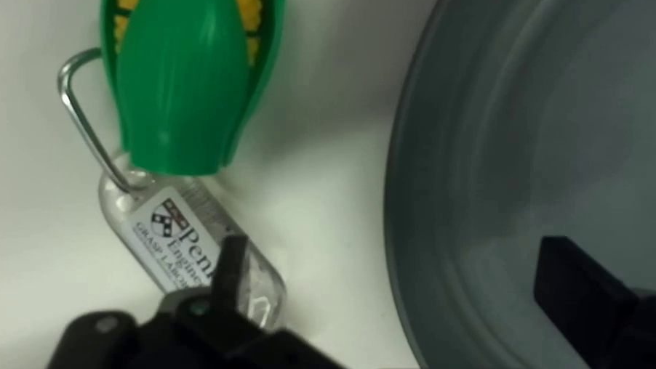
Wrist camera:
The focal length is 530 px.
> What distance separates the point at (312, 155) from the point at (558, 80) (cm)?
8.2 centimetres
> I'm wondering how far the point at (390, 63) is from the point at (582, 268). [cm]
8.1 centimetres
> what depth is the point at (239, 168) at
[cm]
18.0 centimetres
> How far is the point at (450, 35) away from the point at (612, 115) (cm)?
6.1 centimetres
